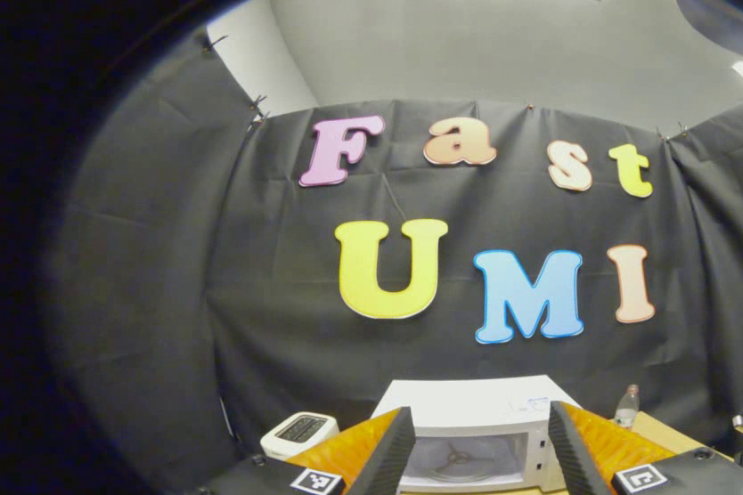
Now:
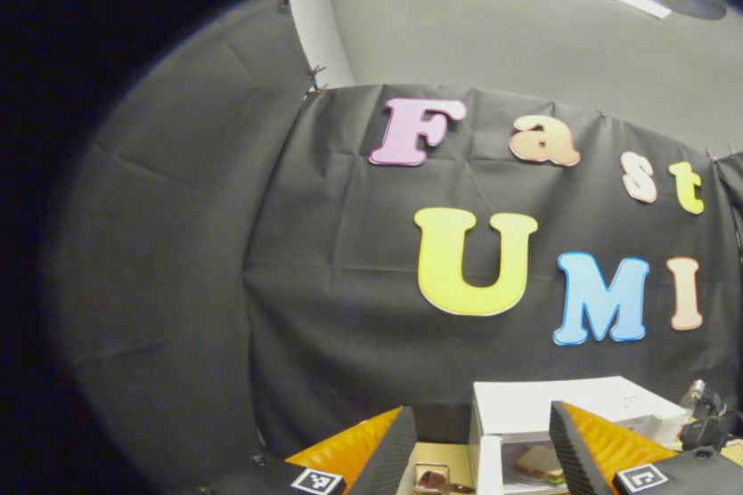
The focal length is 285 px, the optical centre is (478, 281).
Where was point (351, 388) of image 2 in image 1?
[298, 389]
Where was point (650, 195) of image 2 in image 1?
[583, 183]
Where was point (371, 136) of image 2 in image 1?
[301, 160]
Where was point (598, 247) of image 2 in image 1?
[520, 242]
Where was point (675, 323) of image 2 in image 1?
[621, 316]
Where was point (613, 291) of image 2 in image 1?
[539, 287]
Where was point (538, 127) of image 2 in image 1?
[454, 130]
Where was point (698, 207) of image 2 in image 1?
[646, 190]
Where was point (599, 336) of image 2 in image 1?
[527, 333]
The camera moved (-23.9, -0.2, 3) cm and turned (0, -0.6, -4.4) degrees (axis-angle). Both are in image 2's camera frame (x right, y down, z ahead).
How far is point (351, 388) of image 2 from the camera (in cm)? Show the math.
Same point in image 1: (298, 389)
Lens distortion: too large to triangulate
Depth ≈ 67.5 cm
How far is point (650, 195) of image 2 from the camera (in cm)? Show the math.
Same point in image 1: (583, 183)
Lens distortion: too large to triangulate
Depth ≈ 91.9 cm
